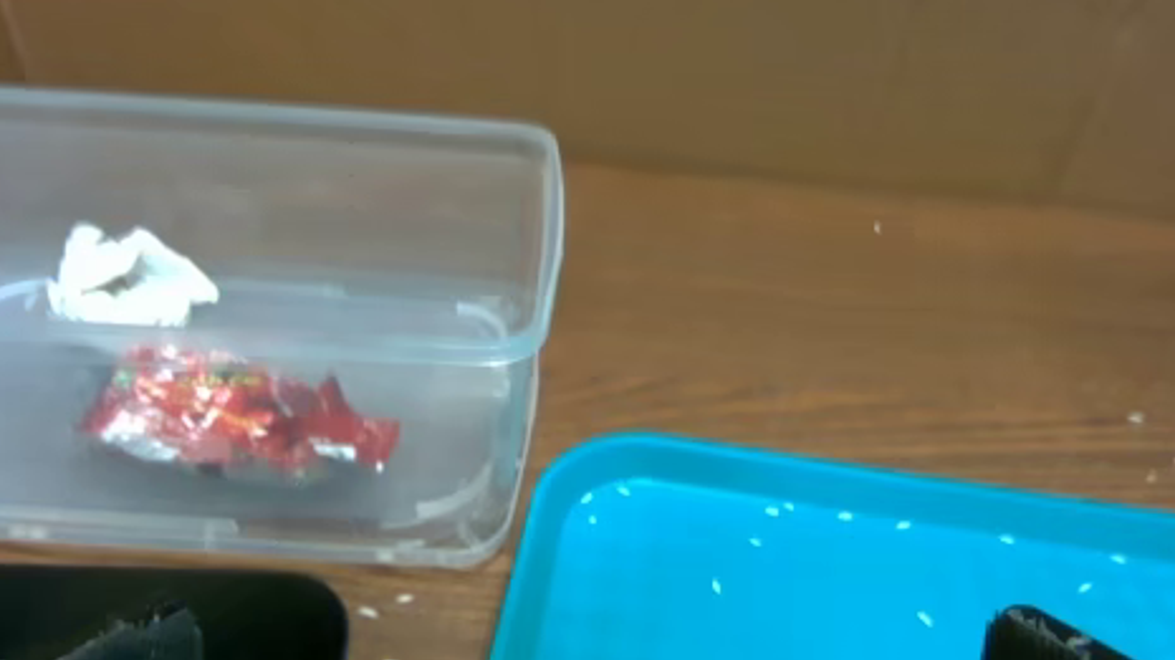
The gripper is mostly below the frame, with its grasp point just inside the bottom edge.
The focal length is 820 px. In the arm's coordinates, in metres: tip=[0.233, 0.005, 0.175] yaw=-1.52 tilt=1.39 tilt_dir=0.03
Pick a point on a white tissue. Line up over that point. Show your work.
White tissue: pixel (127, 281)
Spot straight below the gripper: below the image
Error right in the image ~ -0.211 m
Error up in the image ~ 0.277 m
Image right, in the arm's axes = (cos(yaw), sin(yaw)) = (cos(-1.52), sin(-1.52)) = (0.051, -0.999)
Image up, in the arm's axes = (-sin(yaw), cos(yaw)) = (0.999, 0.051)
Move = error right * image right + error up * image up = -0.211 * (0.051, -0.999) + 0.277 * (0.999, 0.051) = (0.266, 0.225) m
Goal = tip + move = (0.233, 0.005) + (0.266, 0.225) = (0.499, 0.230) m
Distance to move = sqrt(0.266**2 + 0.225**2) = 0.348 m
Already lined up (within 0.02 m)? 0.348 >= 0.02, so no
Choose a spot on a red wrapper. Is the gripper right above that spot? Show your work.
Red wrapper: pixel (200, 410)
Spot straight below the gripper: below the image
Error right in the image ~ -0.122 m
Error up in the image ~ 0.153 m
Image right, in the arm's axes = (cos(yaw), sin(yaw)) = (cos(-1.52), sin(-1.52)) = (0.051, -0.999)
Image up, in the arm's axes = (-sin(yaw), cos(yaw)) = (0.999, 0.051)
Move = error right * image right + error up * image up = -0.122 * (0.051, -0.999) + 0.153 * (0.999, 0.051) = (0.147, 0.130) m
Goal = tip + move = (0.233, 0.005) + (0.147, 0.130) = (0.380, 0.135) m
Distance to move = sqrt(0.147**2 + 0.130**2) = 0.196 m
Lined up (within 0.02 m)? 0.196 >= 0.02, so no
